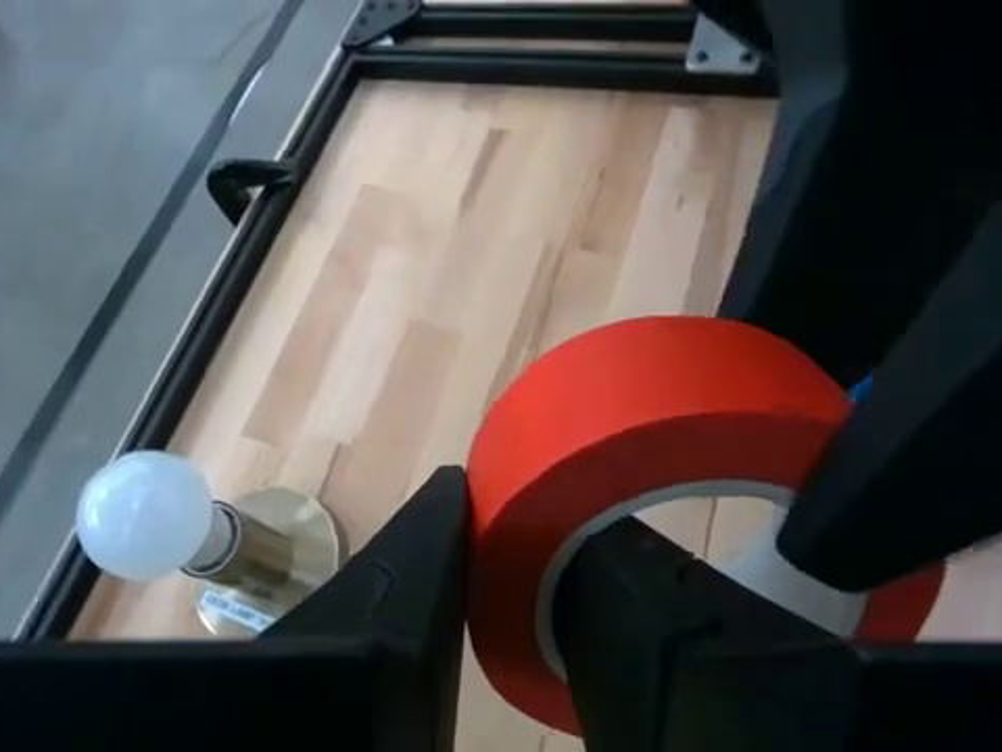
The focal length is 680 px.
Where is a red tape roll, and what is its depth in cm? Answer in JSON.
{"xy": [687, 452], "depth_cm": 7.9}
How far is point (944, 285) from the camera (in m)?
0.066
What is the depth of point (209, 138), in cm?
210.7
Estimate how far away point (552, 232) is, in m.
0.478
